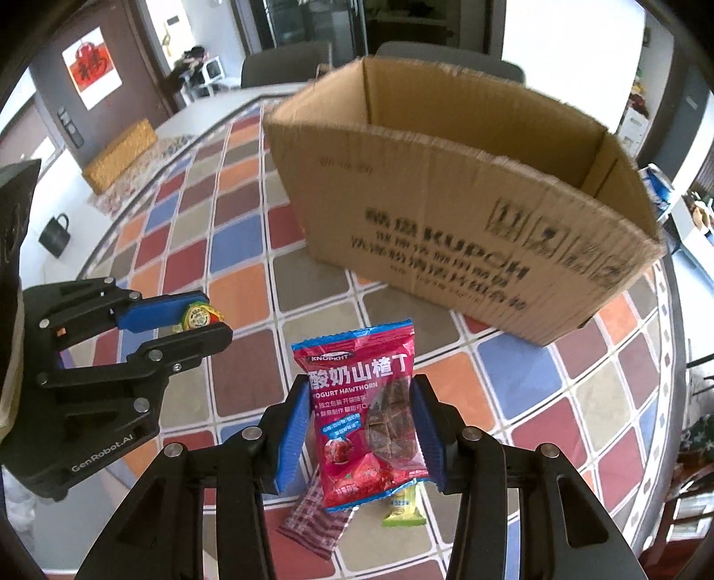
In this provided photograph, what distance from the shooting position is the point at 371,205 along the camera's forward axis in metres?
0.154

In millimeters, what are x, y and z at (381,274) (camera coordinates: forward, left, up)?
(226, -17, 28)

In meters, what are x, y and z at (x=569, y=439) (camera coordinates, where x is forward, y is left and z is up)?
(0.162, -0.175, -0.111)

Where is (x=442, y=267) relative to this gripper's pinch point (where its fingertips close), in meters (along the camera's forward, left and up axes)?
(0.045, -0.053, 0.063)

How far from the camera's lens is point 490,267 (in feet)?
0.492

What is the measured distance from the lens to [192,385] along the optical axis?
0.709ft

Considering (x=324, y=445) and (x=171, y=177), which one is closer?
(x=324, y=445)

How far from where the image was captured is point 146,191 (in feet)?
1.314

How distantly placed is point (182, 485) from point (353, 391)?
74 millimetres

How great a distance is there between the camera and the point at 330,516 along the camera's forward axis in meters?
0.153

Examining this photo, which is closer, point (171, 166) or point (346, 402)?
point (346, 402)

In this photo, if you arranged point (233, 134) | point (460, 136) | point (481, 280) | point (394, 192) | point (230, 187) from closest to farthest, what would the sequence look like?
point (394, 192) → point (481, 280) → point (460, 136) → point (230, 187) → point (233, 134)

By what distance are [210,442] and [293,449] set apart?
0.173 metres

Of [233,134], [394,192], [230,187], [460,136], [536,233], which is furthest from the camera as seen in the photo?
[233,134]

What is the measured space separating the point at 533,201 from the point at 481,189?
24 mm

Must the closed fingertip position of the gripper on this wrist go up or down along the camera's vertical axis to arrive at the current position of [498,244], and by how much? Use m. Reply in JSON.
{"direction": "up", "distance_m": 0.070}

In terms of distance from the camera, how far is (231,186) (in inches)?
13.47

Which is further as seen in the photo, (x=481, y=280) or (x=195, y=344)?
(x=481, y=280)

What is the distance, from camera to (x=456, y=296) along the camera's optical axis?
199 mm

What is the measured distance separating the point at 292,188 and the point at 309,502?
0.223 m

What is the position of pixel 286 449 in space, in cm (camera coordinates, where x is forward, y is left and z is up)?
(7.1, 2.2, -4.2)

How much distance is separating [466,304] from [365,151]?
0.135 meters

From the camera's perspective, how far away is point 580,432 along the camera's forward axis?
16.2 centimetres

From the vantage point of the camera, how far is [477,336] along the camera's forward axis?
0.214m

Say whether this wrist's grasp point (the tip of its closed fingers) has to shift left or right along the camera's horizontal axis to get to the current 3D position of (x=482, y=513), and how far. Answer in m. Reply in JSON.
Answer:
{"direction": "right", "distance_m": 0.026}

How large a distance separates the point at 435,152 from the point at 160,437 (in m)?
0.313

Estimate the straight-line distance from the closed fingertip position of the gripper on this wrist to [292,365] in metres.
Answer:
0.106
